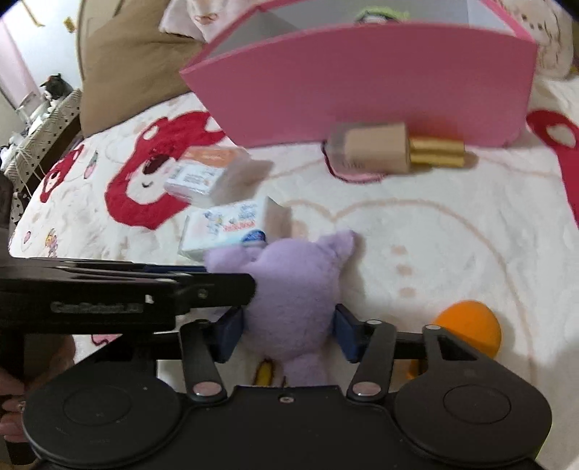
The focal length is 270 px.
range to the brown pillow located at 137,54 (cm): 39
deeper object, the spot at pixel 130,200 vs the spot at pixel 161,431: spot at pixel 130,200
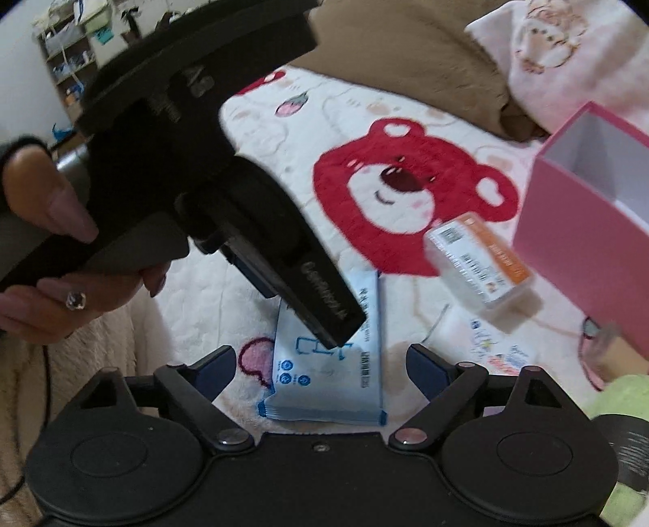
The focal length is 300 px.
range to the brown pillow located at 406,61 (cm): 39
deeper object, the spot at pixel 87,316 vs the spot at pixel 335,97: spot at pixel 335,97
